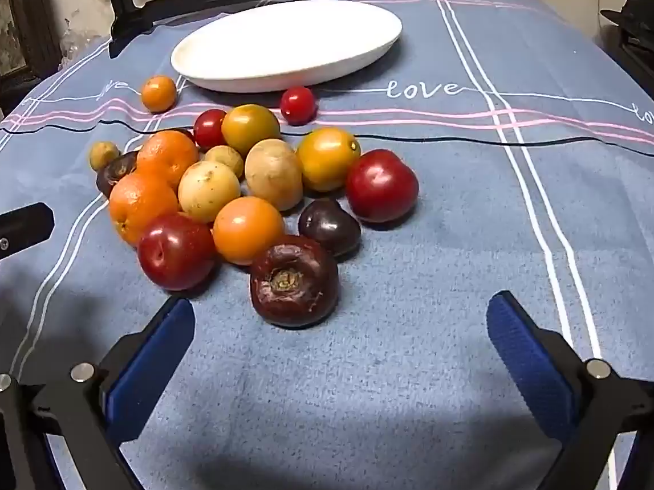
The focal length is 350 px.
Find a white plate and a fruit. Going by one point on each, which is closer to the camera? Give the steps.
White plate: at (282, 46), depth ≈ 38.7 cm
Fruit: at (247, 226), depth ≈ 16.3 cm
Compare the depths: 16.3 < 38.7
Closer: fruit
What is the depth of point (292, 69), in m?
0.266
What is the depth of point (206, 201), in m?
0.188
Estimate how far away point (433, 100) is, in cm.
27.7
